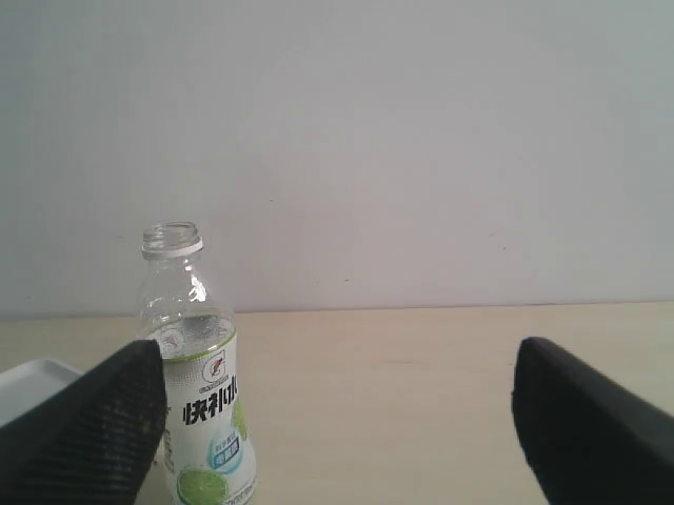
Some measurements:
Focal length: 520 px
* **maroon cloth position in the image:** Maroon cloth not found
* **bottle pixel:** column 198, row 389
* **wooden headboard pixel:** Not visible
